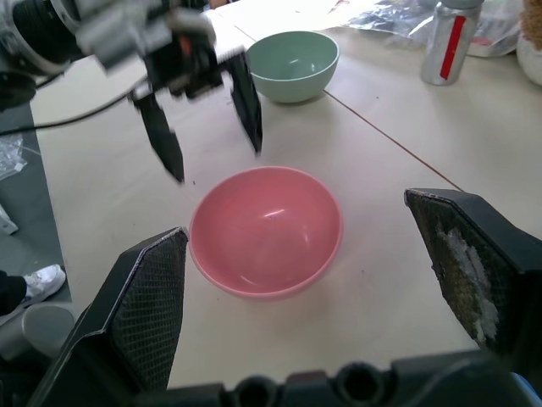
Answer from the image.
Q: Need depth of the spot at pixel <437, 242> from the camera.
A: 84 mm
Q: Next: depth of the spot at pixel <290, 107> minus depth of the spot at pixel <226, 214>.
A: 131 mm
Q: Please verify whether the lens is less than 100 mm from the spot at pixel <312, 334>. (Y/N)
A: N
